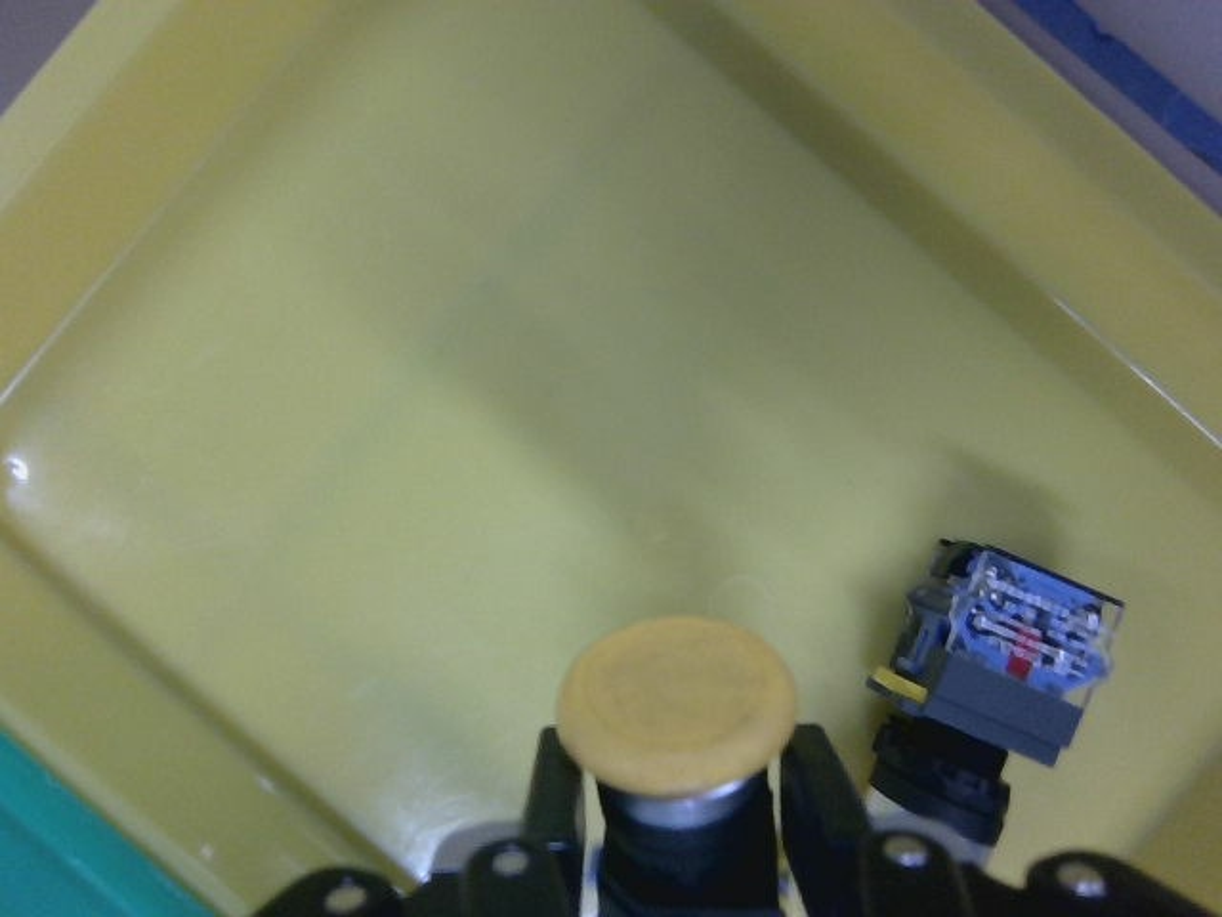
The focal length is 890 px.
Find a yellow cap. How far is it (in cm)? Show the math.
Pixel: (676, 705)
Edges: (558, 706), (795, 706)
Span in the image = 795 - 558 = 237 px
True span ≈ 3.7 cm
Depth = focal length * true span / span in the image = 890 * 3.7 / 237 = 13.9 cm
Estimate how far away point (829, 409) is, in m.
0.218
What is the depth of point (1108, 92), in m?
0.219
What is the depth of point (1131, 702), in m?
0.219
